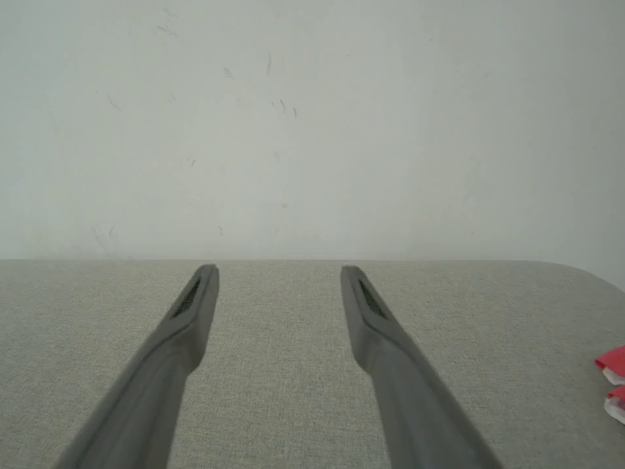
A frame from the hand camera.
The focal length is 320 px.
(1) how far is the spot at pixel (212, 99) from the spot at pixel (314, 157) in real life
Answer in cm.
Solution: Around 18.5cm, point to point.
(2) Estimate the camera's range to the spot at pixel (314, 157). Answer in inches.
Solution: Approximately 20.8in.
